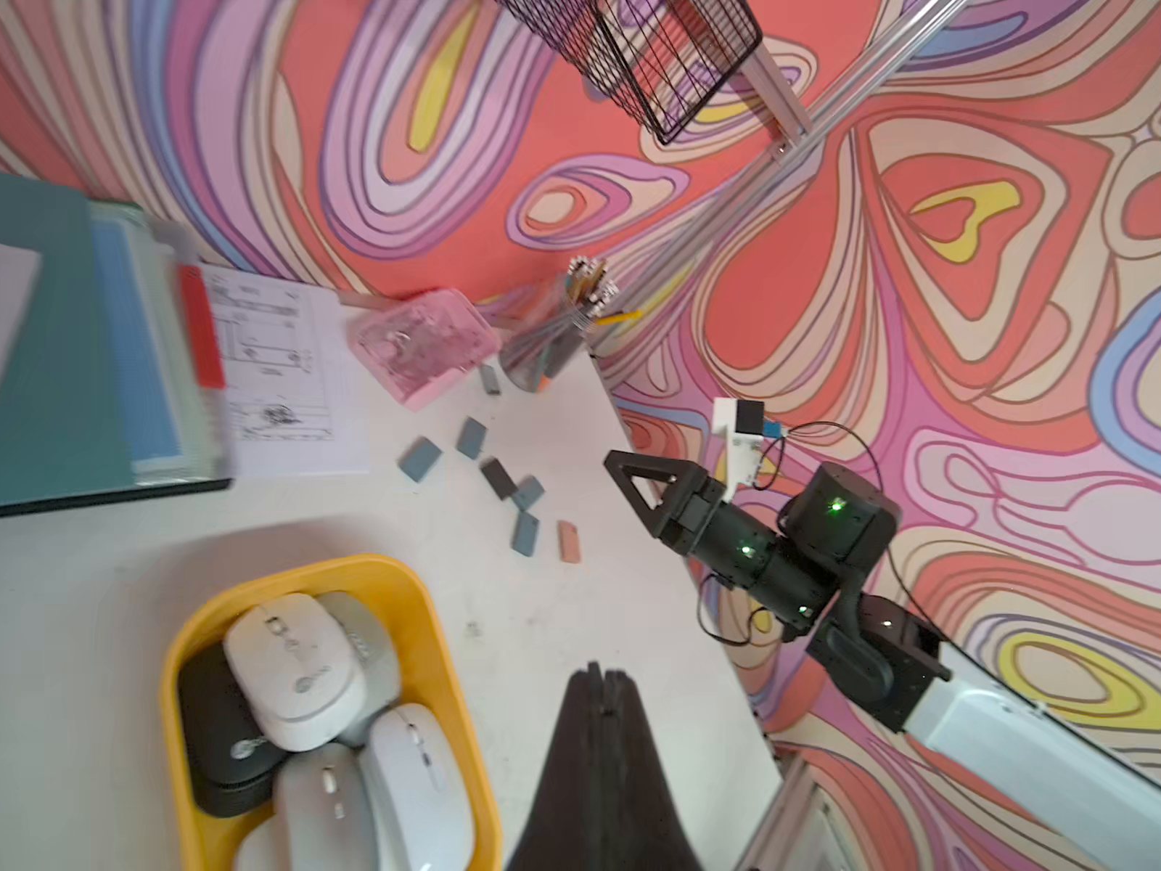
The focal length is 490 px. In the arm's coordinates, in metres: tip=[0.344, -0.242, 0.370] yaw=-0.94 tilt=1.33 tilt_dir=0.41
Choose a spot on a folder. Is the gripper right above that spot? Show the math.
Folder: at (54, 361)
Where the gripper would land: (198, 856)
Offset right in the picture ≈ -0.204 m
Offset up in the picture ≈ 0.221 m
Picture right, in the arm's axes = (cos(yaw), sin(yaw)) = (cos(-0.94), sin(-0.94)) = (0.590, -0.808)
Picture up, in the arm's axes = (-sin(yaw), cos(yaw)) = (0.808, 0.590)
Move = offset right * picture right + offset up * picture up = -0.204 * (0.590, -0.808) + 0.221 * (0.808, 0.590) = (0.058, 0.295) m
New position = tip + move = (0.344, -0.242) + (0.058, 0.295) = (0.402, 0.053) m
Distance to move = sqrt(0.058^2 + 0.295^2) = 0.301 m
Lined up (within 0.02 m)? 0.301 >= 0.02, so no
